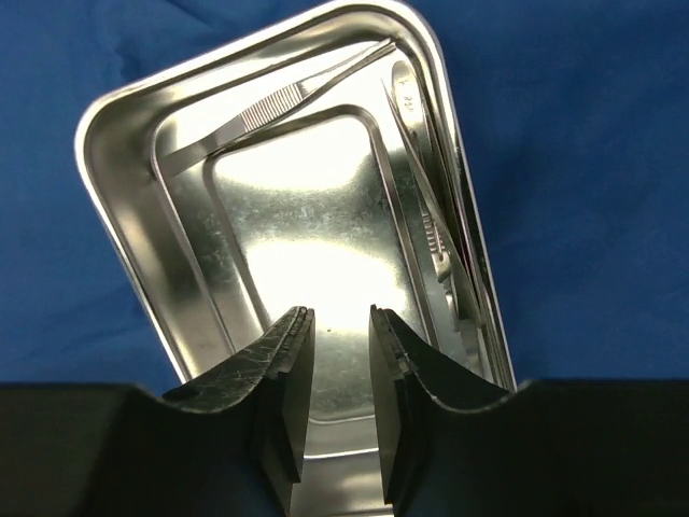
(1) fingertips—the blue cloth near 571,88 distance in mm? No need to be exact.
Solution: 138
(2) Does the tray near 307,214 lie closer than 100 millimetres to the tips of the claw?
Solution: yes
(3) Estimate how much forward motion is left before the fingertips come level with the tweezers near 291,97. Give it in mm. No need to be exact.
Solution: 102
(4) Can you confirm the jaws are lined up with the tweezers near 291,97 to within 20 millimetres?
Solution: no
